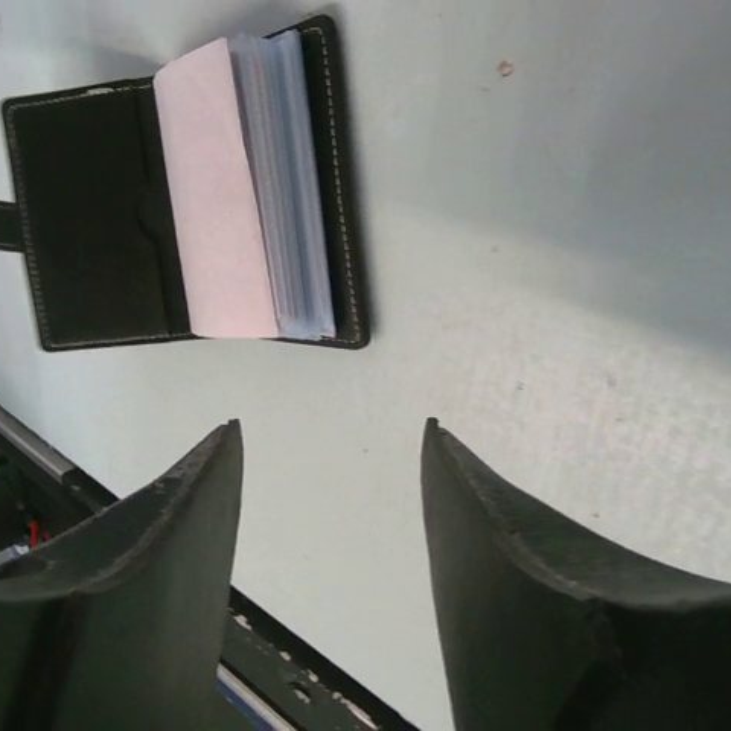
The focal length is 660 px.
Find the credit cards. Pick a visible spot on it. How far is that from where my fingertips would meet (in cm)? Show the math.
Where the fingertips would meet: at (330, 440), depth ~ 14.9 cm
Credit cards: at (273, 189), depth ~ 21.8 cm
Ahead = object depth - fingertip depth = 21.8 - 14.9 = 6.9 cm
Right of the fingertips ~ -2.0 cm
Down from the fingertips ~ -7.5 cm
Straight-line distance = sqrt(ahead**2 + right**2 + down**2) = sqrt(6.9**2 + (-2.0)**2 + (-7.5)**2) = 10.4 cm
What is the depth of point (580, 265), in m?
0.172
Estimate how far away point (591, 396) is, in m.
0.181
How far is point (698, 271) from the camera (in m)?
0.154
